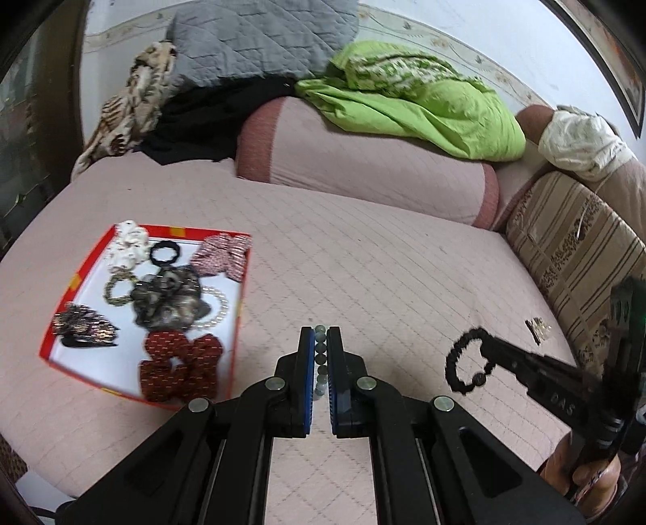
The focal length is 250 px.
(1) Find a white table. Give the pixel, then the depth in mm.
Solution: I don't see any white table in this image.
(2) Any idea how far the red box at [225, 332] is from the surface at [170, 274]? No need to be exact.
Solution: I'd say 92 mm.
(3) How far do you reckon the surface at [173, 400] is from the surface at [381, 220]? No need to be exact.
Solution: Straight line: 506 mm.
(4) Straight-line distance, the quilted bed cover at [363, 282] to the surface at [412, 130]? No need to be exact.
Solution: I get 432 mm.
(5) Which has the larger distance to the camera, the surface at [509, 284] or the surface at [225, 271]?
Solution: The surface at [509, 284] sits farther back.
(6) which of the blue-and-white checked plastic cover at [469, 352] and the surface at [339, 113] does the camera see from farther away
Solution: No blue-and-white checked plastic cover in view, so I can't say.
